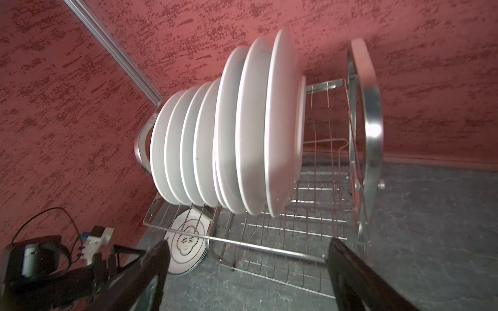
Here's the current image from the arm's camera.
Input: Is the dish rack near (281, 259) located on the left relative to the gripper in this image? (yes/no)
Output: No
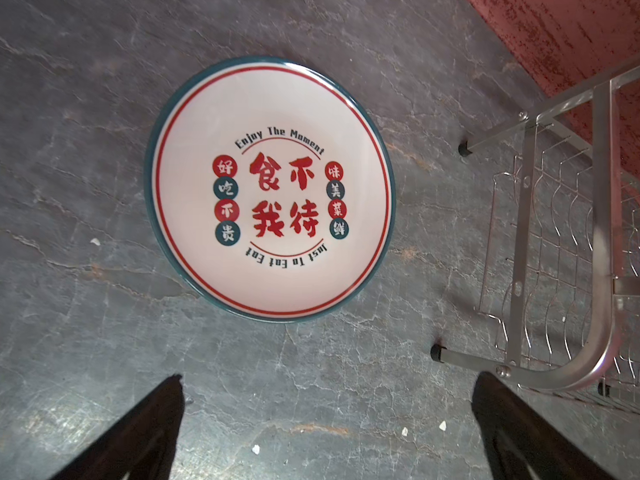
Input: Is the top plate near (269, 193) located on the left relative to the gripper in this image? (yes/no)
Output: Yes
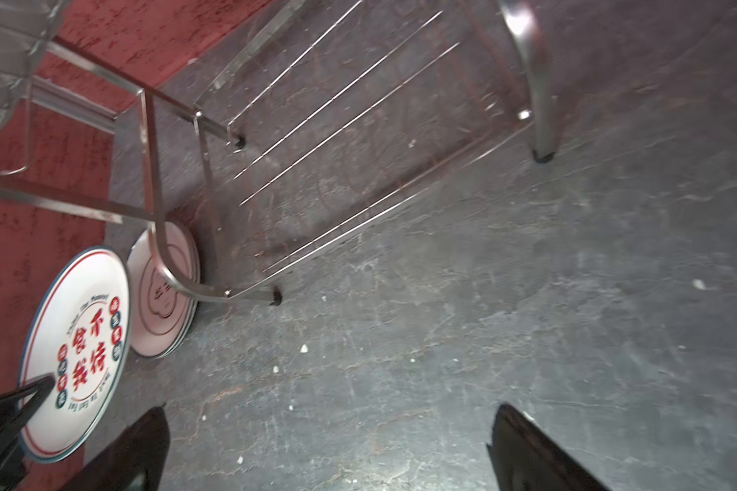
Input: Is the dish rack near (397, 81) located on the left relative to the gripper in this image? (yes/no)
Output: No
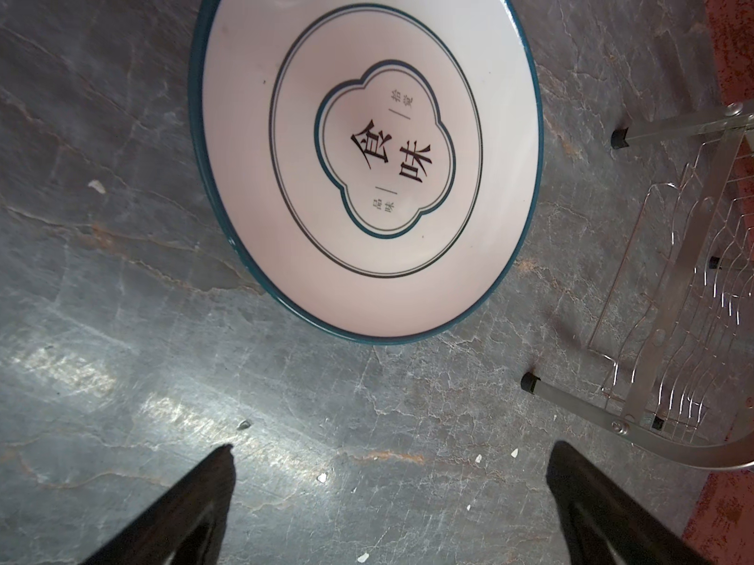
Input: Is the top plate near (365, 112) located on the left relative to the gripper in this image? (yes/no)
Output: Yes
